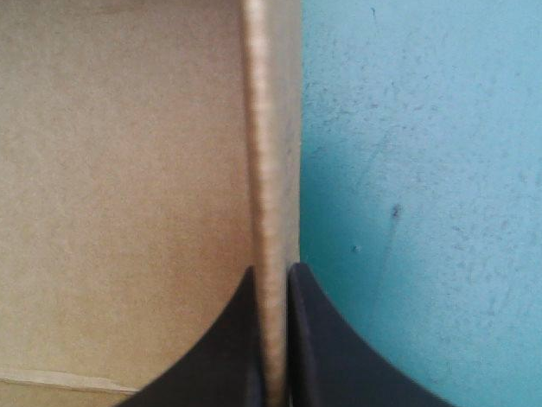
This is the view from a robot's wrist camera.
**Question:** What's the distance to the spot at (x=256, y=302) from the camera position? [m]
**Answer:** 0.096 meters

**Question:** I want to know how far the spot at (x=419, y=179) is from the camera. [m]
**Answer:** 0.297 meters

**Question:** Give me the range from the camera to the spot at (x=373, y=279). [m]
**Answer:** 0.301 meters

**Question:** So is the spot at (x=451, y=346) further from the camera than 0.49 meters, would you say? Return a boolean.
**Answer:** false

**Question:** Depth reading at the spot at (x=373, y=333)? [m]
**Answer:** 0.300 meters

